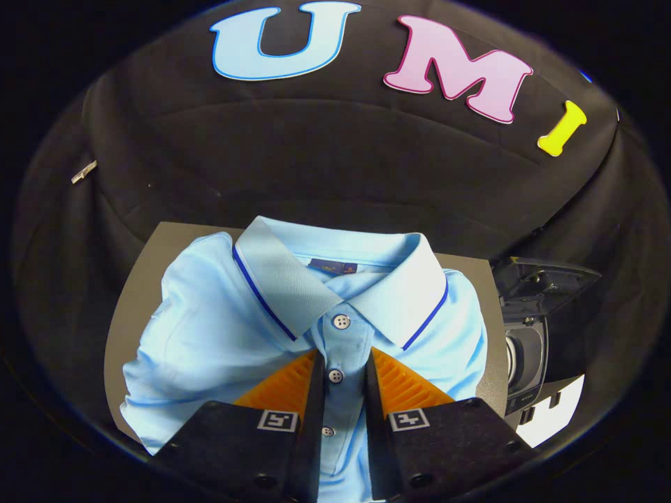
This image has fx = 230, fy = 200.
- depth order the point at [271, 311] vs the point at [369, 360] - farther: The point at [271, 311]
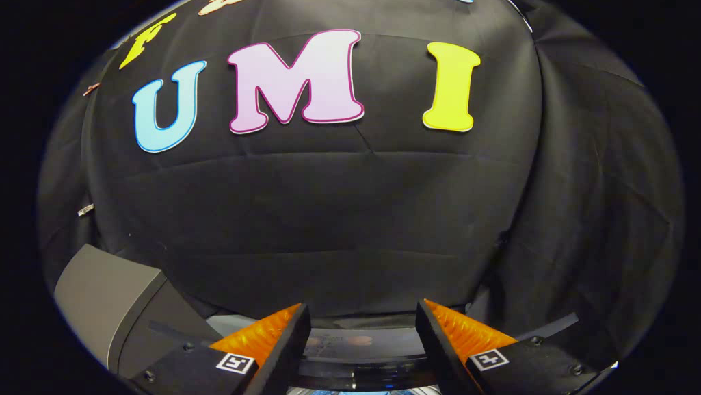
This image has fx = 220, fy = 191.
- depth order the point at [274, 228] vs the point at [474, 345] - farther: The point at [274, 228]
